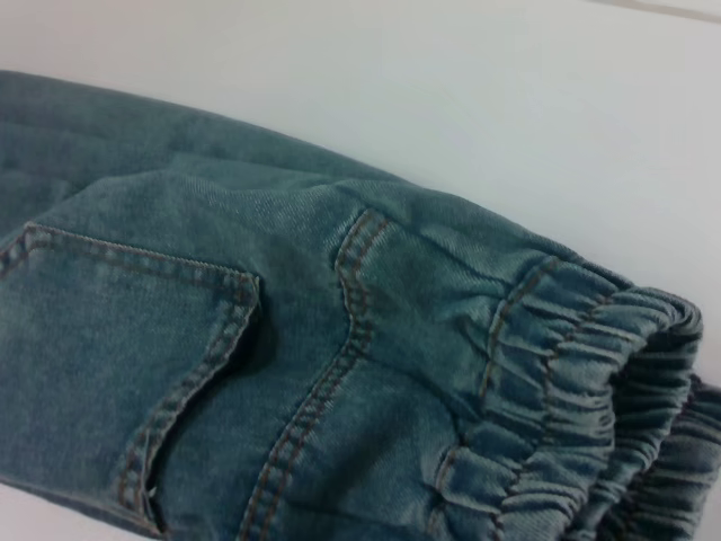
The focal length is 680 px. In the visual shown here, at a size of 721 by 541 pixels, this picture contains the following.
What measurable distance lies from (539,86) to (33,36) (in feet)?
1.039

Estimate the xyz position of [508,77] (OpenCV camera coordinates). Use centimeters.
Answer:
(6.7, -9.3, 32.7)

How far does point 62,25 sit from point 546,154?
0.316 meters

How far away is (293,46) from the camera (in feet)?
1.221

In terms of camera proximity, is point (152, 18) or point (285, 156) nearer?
point (285, 156)

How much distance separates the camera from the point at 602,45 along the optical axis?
0.323m

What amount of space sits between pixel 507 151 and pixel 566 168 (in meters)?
0.027

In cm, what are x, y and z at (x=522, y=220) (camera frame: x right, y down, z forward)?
(6.6, -2.2, 29.1)

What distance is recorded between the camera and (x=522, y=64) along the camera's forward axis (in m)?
0.329

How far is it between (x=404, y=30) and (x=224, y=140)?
11.1cm

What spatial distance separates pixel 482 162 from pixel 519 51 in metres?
0.066

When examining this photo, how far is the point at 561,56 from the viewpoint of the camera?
325 millimetres

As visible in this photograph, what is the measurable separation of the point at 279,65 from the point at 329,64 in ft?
0.093

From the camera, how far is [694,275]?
0.262 metres

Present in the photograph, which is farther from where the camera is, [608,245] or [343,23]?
[343,23]

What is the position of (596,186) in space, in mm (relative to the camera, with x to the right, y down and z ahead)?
(97, -36, 289)

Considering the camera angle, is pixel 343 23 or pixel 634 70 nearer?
pixel 634 70

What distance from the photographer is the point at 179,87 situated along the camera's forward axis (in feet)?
1.243

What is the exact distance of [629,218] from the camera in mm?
279

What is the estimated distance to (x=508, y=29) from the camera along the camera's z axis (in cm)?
34.1

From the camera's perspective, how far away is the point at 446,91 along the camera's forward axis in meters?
0.332
